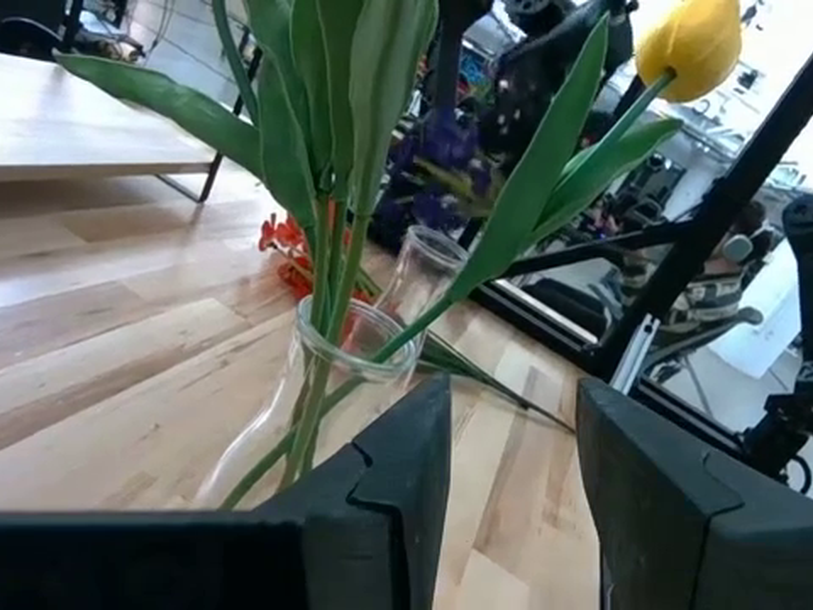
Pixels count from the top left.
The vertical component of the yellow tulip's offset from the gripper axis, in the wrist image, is 7.7 cm up.
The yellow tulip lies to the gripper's right.
